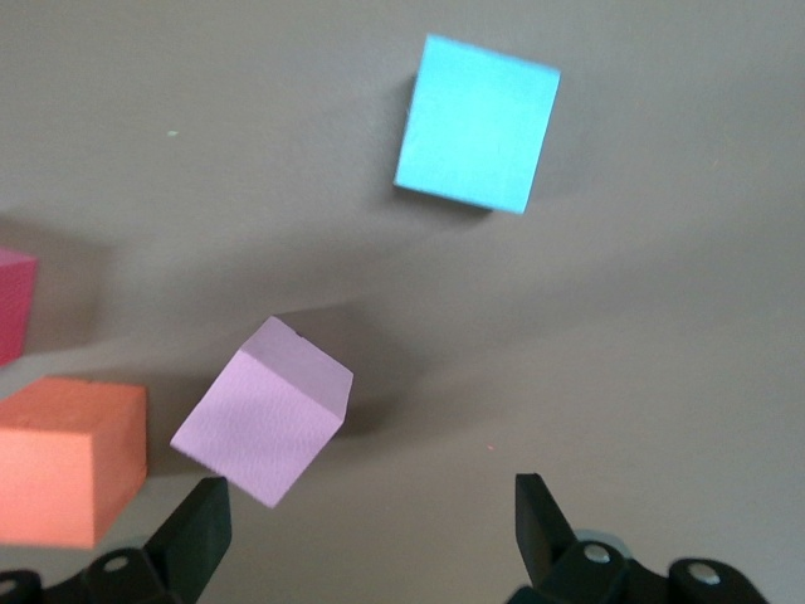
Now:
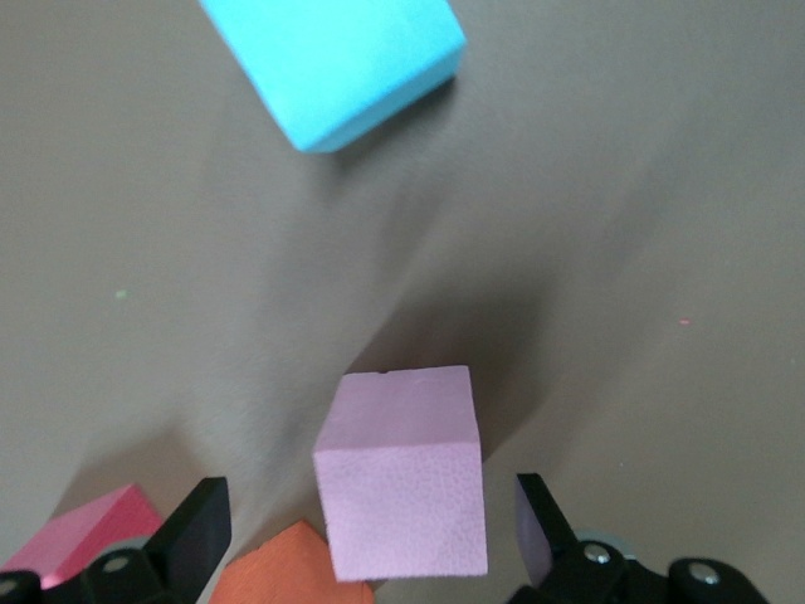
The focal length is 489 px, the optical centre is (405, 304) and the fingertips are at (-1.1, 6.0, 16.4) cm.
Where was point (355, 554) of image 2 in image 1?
[200, 434]
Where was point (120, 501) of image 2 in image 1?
[14, 265]
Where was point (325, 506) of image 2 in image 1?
[211, 388]
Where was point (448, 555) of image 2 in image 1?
[259, 478]
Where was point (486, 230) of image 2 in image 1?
[435, 305]
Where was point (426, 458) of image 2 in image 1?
[304, 406]
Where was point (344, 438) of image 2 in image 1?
[261, 355]
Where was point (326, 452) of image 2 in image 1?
[246, 354]
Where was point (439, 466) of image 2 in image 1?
[307, 418]
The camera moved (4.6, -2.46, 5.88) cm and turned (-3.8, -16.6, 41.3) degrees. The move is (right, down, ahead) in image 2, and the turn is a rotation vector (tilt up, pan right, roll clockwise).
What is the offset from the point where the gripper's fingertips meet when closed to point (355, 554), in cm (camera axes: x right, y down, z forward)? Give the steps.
Match in image 1: (200, 434)
Lens distortion: small
Without the rotation = (200, 434) rotated by (3.8, 16.6, -41.3) degrees = (458, 446)
Shift in y = 446 - 554 = -108 px
Pixels from centre = 446 - 304 = 142 px
Depth = (focal length · move down - pixels from centre · move ahead) / shift = (489 · (-2.46) - 142 · 5.88) / (-108) = (-1202.94 - 834.96) / (-108) = -2037.9 / (-108) = 18.9 cm
Right of the camera ≈ -2.0 cm
Down from the camera ≈ 9.8 cm
Offset = (right, down, depth) - fingertips = (-2.0, 9.8, 18.9) - (-1.1, 6.0, 16.4) = (-0.9, 3.8, 2.5) cm
Between the fingers? no
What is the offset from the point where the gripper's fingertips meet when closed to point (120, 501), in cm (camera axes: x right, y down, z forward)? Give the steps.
Match in image 1: (14, 265)
Lens distortion: small
Without the rotation = (14, 265) rotated by (3.8, 16.6, -41.3) degrees = (247, 425)
Shift in x = 247 - 120 = 127 px
Pixels from centre = 247 - 405 = -158 px
Depth = (focal length · move right - pixels from centre · move ahead) / shift = (489 · 4.6 - (-158) · 5.88) / 127 = (2249.4 - (-929.04)) / 127 = 3178.44 / 127 = 25.0 cm
Right of the camera ≈ -14.8 cm
Down from the camera ≈ 10.2 cm
Offset = (right, down, depth) - fingertips = (-14.8, 10.2, 25.0) - (-1.1, 6.0, 16.4) = (-13.7, 4.2, 8.6) cm
Between the fingers? no
